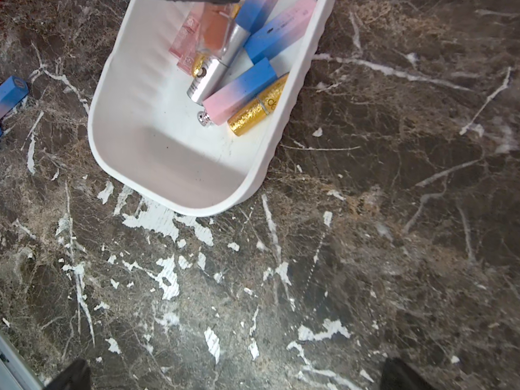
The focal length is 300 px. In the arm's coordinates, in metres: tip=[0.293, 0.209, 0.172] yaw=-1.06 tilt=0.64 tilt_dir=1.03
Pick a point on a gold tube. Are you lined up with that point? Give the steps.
Gold tube: pixel (257, 110)
Where the gripper would land if lowered vertically: (305, 257)
Offset right in the image ≈ -0.037 m
Offset up in the image ≈ 0.117 m
Image right, in the arm's axes = (cos(yaw), sin(yaw)) = (cos(-1.06), sin(-1.06)) = (0.489, -0.872)
Image up, in the arm's axes = (-sin(yaw), cos(yaw)) = (0.872, 0.489)
Move = offset right × image right + offset up × image up = -0.037 × (0.489, -0.872) + 0.117 × (0.872, 0.489) = (0.084, 0.089) m
New position = tip + move = (0.293, 0.209) + (0.084, 0.089) = (0.377, 0.298) m
Length of the move = √(0.084² + 0.089²) = 0.122 m
Lined up (within 0.02 m)? 0.122 ≥ 0.02, so no
